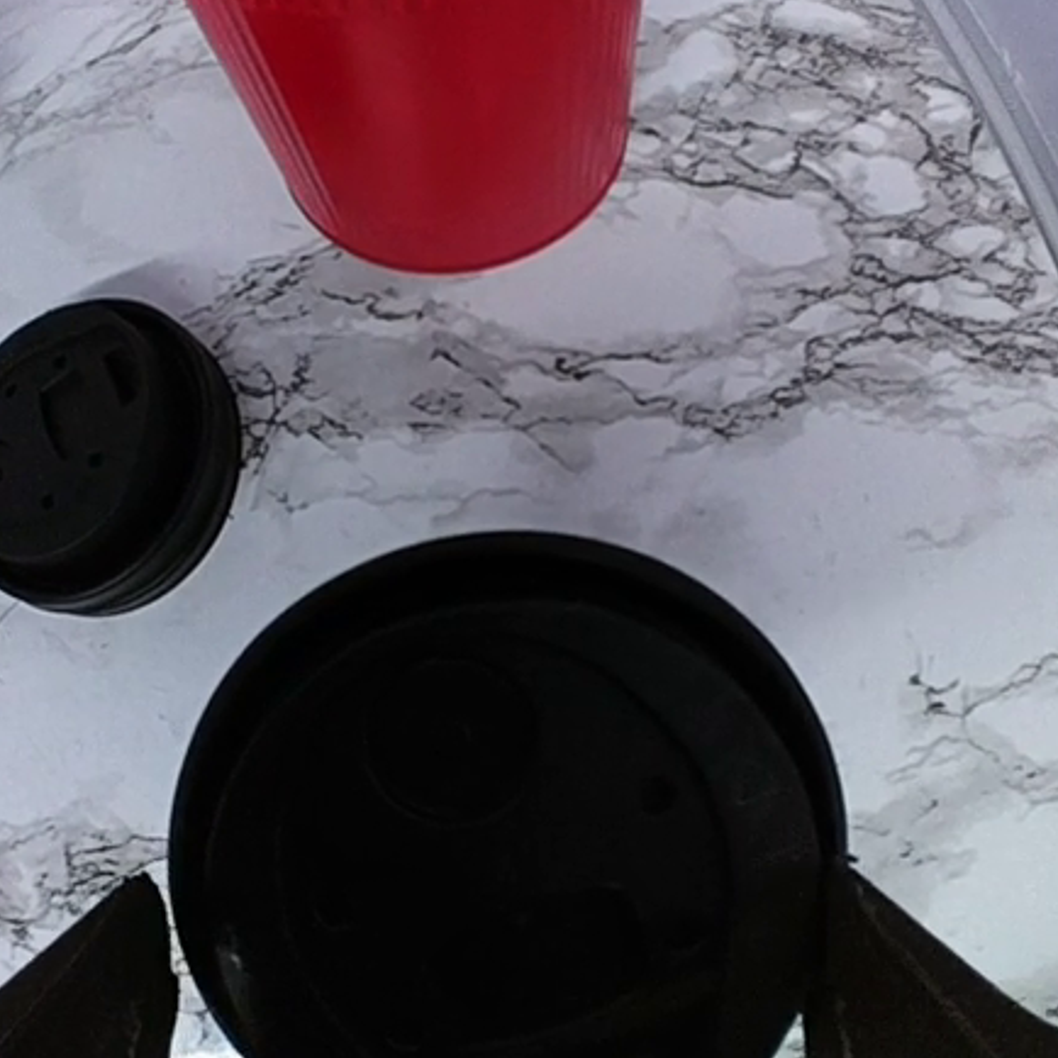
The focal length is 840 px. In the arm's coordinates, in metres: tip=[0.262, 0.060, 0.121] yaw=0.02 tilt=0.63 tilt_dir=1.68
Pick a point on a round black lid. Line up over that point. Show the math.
Round black lid: pixel (508, 839)
Going straight down, the gripper lands at: (488, 931)
Error right in the picture ≈ 0.003 m
Error up in the picture ≈ 0.013 m
Picture right, in the arm's axes = (cos(yaw), sin(yaw)) = (cos(0.02), sin(0.02)) = (1.000, 0.020)
Picture up, in the arm's axes = (-sin(yaw), cos(yaw)) = (-0.020, 1.000)
Move = error right × picture right + error up × picture up = 0.003 × (1.000, 0.020) + 0.013 × (-0.020, 1.000) = (0.003, 0.013) m
Goal = tip + move = (0.262, 0.060) + (0.003, 0.013) = (0.265, 0.073) m
Distance to move = √(0.003² + 0.013²) = 0.013 m
Lined up before the move (within 0.02 m)? 0.013 < 0.02, so yes
